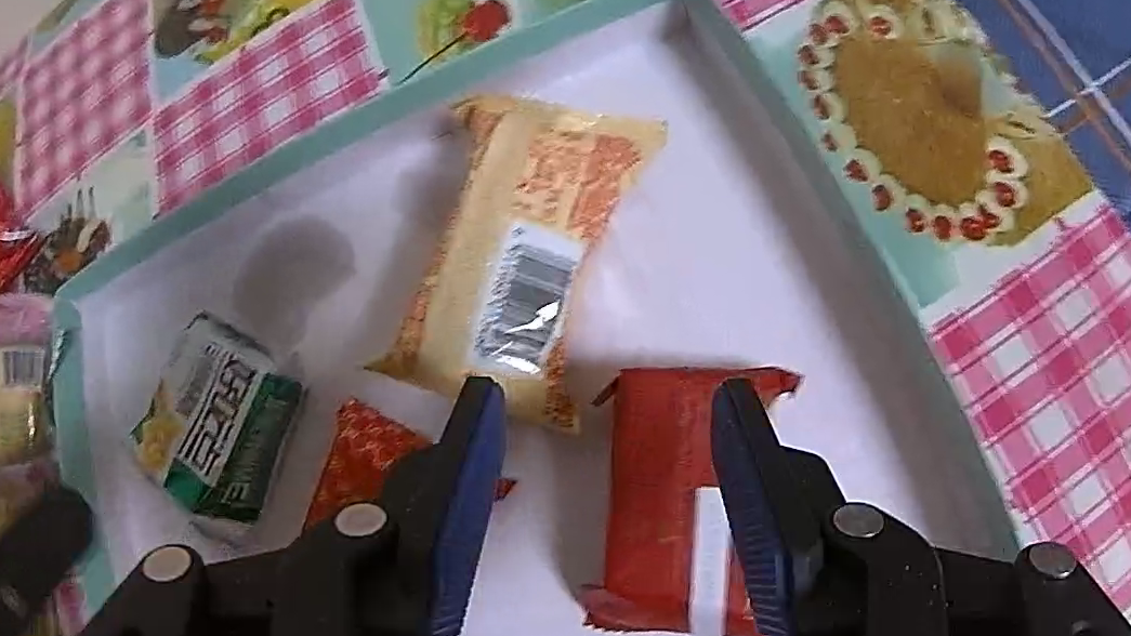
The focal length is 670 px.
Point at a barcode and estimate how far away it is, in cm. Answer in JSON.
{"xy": [520, 325], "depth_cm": 16.9}
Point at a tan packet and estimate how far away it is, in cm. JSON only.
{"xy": [549, 173], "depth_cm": 17.8}
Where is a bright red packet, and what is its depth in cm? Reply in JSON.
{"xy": [663, 461], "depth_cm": 15.8}
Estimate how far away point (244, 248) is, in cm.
23.5
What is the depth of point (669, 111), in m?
0.23
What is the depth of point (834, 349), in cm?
18.5
